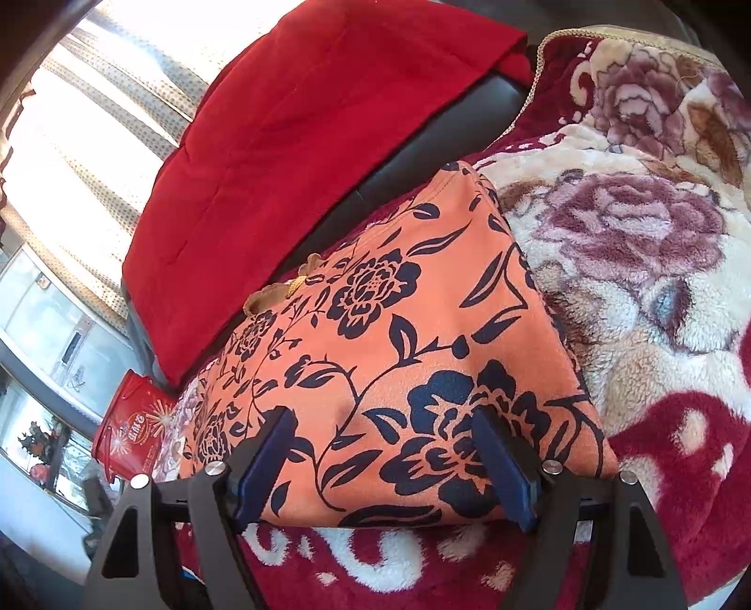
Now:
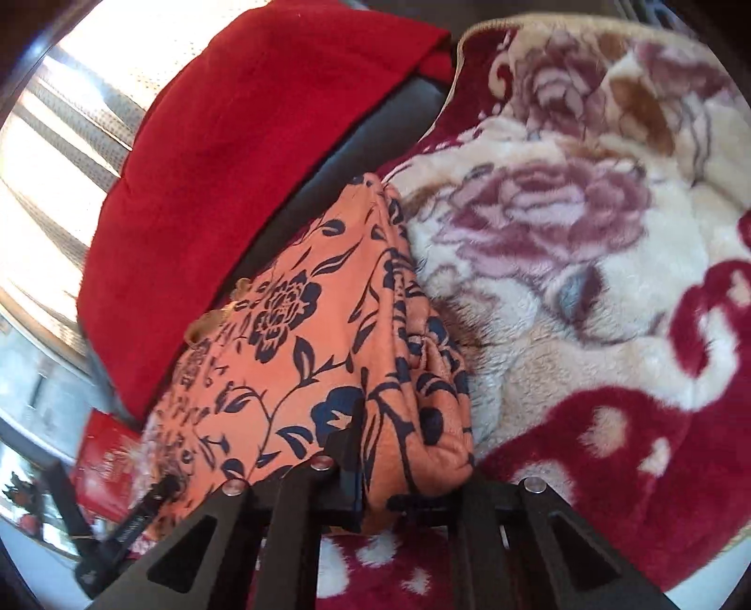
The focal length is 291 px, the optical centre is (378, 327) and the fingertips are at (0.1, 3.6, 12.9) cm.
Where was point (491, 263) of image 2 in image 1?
[593, 265]
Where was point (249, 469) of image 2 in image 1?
[321, 451]
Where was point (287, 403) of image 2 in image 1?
[380, 382]
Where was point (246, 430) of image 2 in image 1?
[324, 407]
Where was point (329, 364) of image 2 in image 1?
[433, 346]
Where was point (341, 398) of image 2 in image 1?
[444, 382]
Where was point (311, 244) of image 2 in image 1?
[401, 225]
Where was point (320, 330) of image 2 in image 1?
[422, 310]
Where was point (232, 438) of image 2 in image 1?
[303, 415]
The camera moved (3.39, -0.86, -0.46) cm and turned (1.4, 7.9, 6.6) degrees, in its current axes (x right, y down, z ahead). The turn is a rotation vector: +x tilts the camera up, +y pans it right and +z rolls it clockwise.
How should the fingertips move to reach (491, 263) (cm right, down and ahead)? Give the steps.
Same point in image 1: (593, 265)
Lens distortion: too large to triangulate
Depth ≈ 14.0 cm
Right of the camera ≈ 5.9 cm
Down from the camera ≈ -3.3 cm
Offset = (right, down, depth) − fingertips = (5.9, -3.3, 14.0) − (0.1, 3.6, 12.9) = (5.8, -6.9, 1.1) cm
Between the fingers? no
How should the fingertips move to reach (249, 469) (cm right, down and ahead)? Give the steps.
Same point in image 1: (321, 451)
Lens distortion: too large to triangulate
Depth ≈ 13.7 cm
Right of the camera ≈ -7.2 cm
Down from the camera ≈ 8.0 cm
Offset = (right, down, depth) − fingertips = (-7.2, 8.0, 13.7) − (0.1, 3.6, 12.9) = (-7.3, 4.4, 0.8) cm
Between the fingers? no
